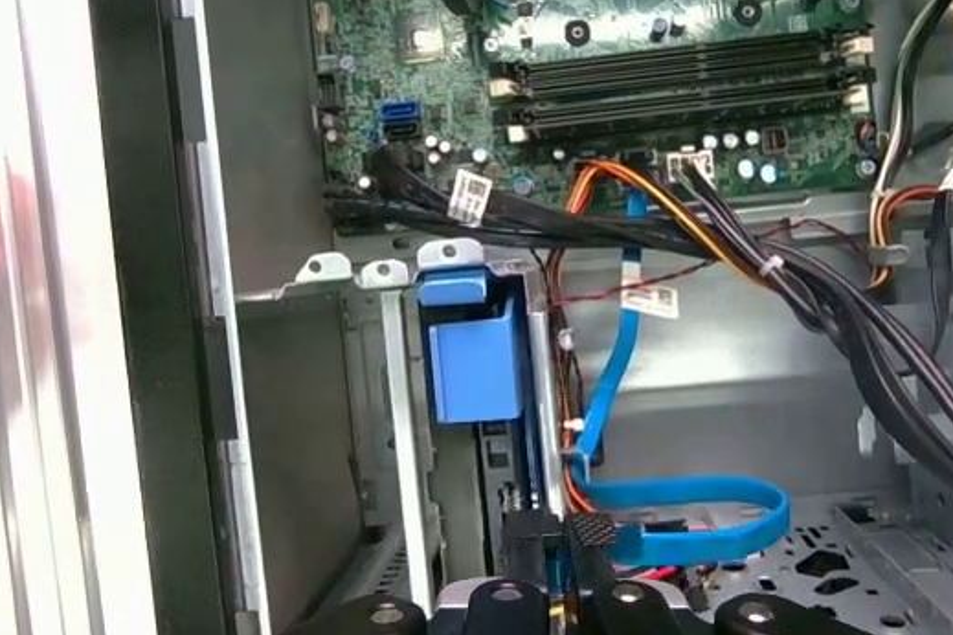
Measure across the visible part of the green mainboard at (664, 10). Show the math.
Real size ~ 24.5 cm
Edge pixels: (314, 10), (865, 10)
Apparent size = 865 - 314 = 551 px
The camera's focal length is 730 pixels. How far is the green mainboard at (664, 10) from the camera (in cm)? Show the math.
Depth = focal length * real size / apparent size = 730 * 24.5 / 551 = 32.5 cm
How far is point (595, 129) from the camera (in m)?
0.31
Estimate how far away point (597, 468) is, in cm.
34.7
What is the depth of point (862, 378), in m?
0.23
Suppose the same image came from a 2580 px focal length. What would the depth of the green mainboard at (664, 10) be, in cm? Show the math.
Depth = focal length * real size / apparent size = 2580 * 24.5 / 551 = 114.7 cm
